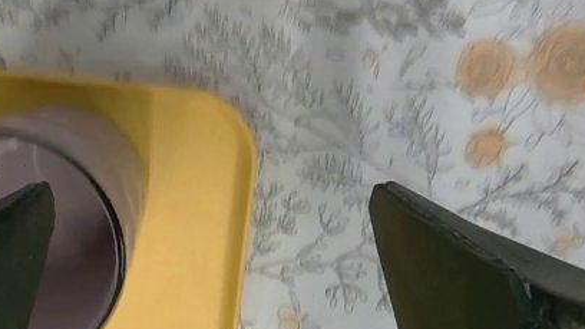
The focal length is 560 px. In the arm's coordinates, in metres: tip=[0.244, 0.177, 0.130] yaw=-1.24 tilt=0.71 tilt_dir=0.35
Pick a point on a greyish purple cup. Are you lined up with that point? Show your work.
Greyish purple cup: at (68, 148)
Where the gripper would land, going straight down: (219, 125)
Offset right in the image: about -0.052 m
Offset up in the image: about 0.003 m
Image right, in the arm's axes = (cos(yaw), sin(yaw)) = (cos(-1.24), sin(-1.24)) = (0.325, -0.946)
Image up, in the arm's axes = (-sin(yaw), cos(yaw)) = (0.946, 0.325)
Move = offset right * image right + offset up * image up = -0.052 * (0.325, -0.946) + 0.003 * (0.946, 0.325) = (-0.014, 0.050) m
Goal = tip + move = (0.244, 0.177) + (-0.014, 0.050) = (0.230, 0.227) m
Length of the move = sqrt((-0.014)^2 + 0.050^2) = 0.052 m
Lined up (within 0.02 m)? 0.052 >= 0.02, so no
